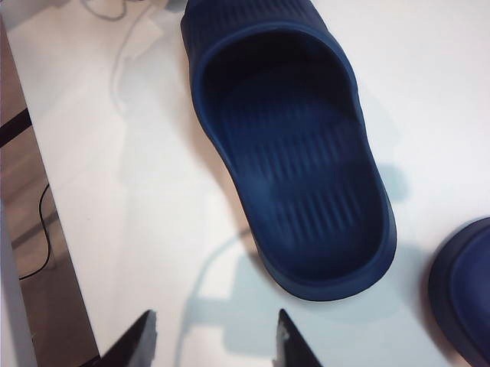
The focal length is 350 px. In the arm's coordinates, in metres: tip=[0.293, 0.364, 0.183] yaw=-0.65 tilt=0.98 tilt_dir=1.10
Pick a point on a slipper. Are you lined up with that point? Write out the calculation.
Slipper: pixel (274, 87)
Spot straight below the gripper: (294, 326)
Offset right in the picture ≈ -0.004 m
Offset up in the picture ≈ 0.159 m
Picture right, in the arm's axes = (cos(yaw), sin(yaw)) = (cos(-0.65), sin(-0.65)) = (0.796, -0.605)
Picture up, in the arm's axes = (-sin(yaw), cos(yaw)) = (0.605, 0.796)
Move = offset right × picture right + offset up × picture up = -0.004 × (0.796, -0.605) + 0.159 × (0.605, 0.796) = (0.093, 0.129) m
Goal = tip + move = (0.293, 0.364) + (0.093, 0.129) = (0.386, 0.493) m
Distance to move = √(0.093² + 0.129²) = 0.159 m
Lined up (within 0.02 m)? 0.159 ≥ 0.02, so no
